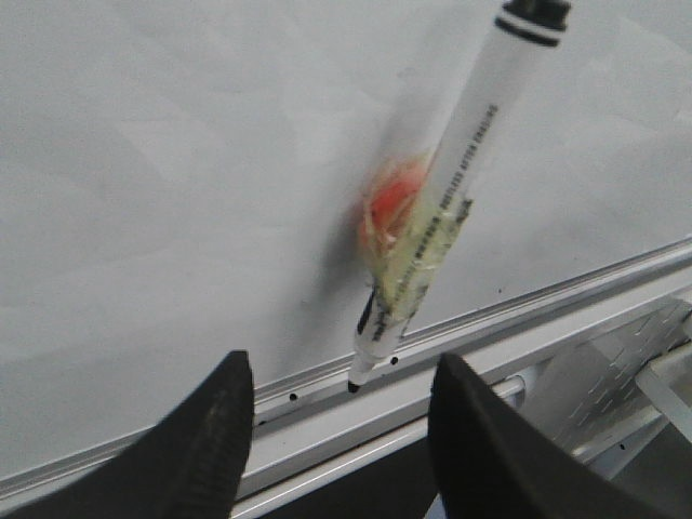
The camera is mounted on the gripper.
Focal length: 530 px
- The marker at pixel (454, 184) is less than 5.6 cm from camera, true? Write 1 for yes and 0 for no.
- 0
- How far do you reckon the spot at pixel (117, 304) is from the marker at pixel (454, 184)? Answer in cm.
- Measured in 3D, the distance from the spot at pixel (117, 304) to the marker at pixel (454, 184) is 11 cm.
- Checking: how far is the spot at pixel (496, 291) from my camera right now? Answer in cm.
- The camera sees the spot at pixel (496, 291) at a depth of 27 cm.
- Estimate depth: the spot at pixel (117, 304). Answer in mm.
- The z-distance from the camera to the spot at pixel (117, 304) is 162 mm.
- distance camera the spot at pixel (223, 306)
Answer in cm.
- From the lens, the spot at pixel (223, 306) is about 18 cm away.
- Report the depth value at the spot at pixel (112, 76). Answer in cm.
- Seen from the camera, the spot at pixel (112, 76) lies at a depth of 12 cm.
